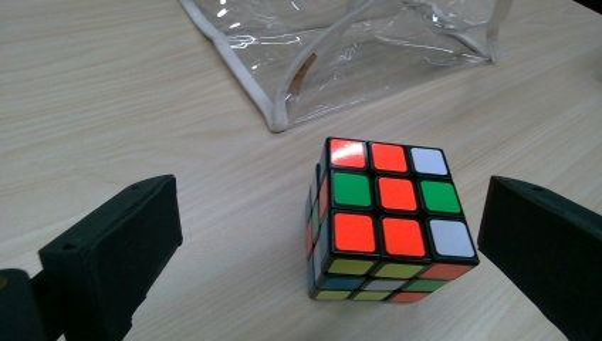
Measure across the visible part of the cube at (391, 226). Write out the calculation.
Physical span ≈ 7.4 cm
Endpoints: (389, 300), (394, 144)
Apparent span = √((394 − 389)² + (300 − 144)²) = 156 px
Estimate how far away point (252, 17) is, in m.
0.30
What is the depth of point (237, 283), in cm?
15.3
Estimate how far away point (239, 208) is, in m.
0.18
